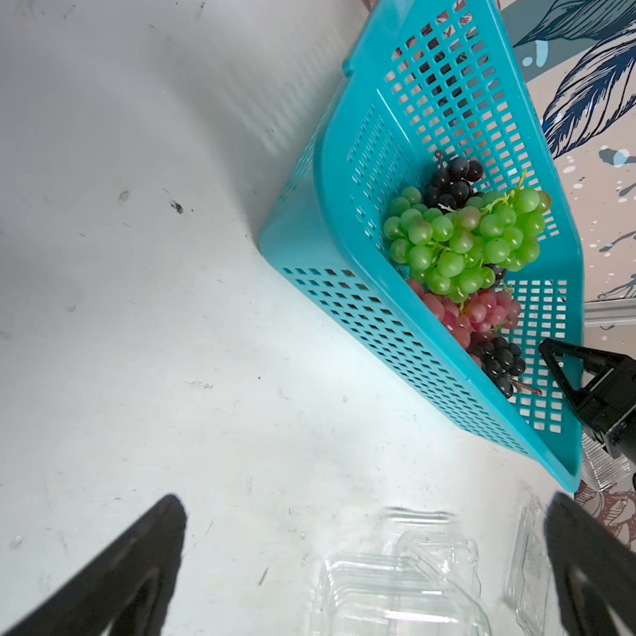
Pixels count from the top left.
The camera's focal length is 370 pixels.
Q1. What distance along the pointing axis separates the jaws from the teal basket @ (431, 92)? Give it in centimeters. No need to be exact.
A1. 30 centimeters.

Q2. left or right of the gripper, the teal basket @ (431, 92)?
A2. Pretty sure it's right.

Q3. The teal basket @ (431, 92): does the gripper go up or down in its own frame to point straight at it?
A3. You'd move up.

